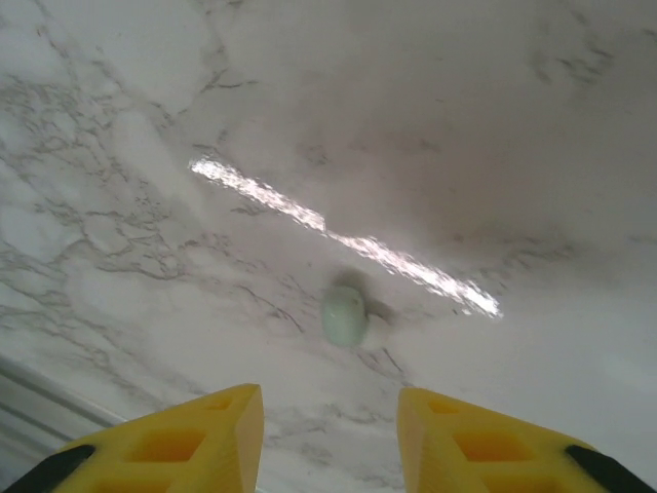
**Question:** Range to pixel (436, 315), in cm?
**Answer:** 13.5 centimetres.

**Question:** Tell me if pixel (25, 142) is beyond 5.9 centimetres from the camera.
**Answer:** Yep.

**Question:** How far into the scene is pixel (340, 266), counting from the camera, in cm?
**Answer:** Approximately 13.6 centimetres.

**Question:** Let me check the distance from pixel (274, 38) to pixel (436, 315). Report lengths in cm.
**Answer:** It's about 9.9 centimetres.

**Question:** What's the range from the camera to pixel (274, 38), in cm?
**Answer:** Roughly 11.1 centimetres from the viewpoint.

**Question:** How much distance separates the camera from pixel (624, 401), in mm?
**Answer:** The camera is 132 millimetres from pixel (624, 401).

